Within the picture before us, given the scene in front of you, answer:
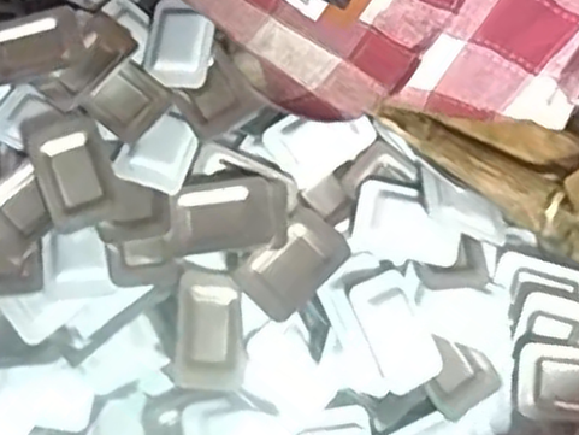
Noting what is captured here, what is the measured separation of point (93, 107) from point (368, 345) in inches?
5.36

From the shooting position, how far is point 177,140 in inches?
12.73

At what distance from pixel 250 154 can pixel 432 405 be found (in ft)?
0.372

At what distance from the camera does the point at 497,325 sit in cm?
32.9

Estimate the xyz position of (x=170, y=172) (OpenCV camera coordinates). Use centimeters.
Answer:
(-4.4, -1.7, 31.9)

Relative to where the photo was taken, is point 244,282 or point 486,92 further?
point 244,282

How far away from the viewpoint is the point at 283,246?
0.318 metres

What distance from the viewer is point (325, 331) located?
0.322m

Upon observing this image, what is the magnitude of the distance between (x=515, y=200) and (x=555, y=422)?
0.083 meters

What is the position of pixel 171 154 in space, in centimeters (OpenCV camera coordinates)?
(-4.4, -2.4, 32.1)

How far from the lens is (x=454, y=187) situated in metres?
0.330

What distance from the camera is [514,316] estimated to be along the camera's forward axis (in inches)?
13.04

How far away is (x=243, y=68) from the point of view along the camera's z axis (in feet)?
1.065

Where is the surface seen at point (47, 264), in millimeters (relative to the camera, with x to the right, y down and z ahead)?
(-85, 16, 306)

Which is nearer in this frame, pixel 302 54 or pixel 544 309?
pixel 302 54

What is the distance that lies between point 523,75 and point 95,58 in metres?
0.167

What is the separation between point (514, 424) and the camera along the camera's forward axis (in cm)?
32.6

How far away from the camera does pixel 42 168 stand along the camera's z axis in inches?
12.38

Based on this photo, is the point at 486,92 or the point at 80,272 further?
the point at 80,272

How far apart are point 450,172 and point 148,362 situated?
0.435ft

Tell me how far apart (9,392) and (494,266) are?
0.184 metres
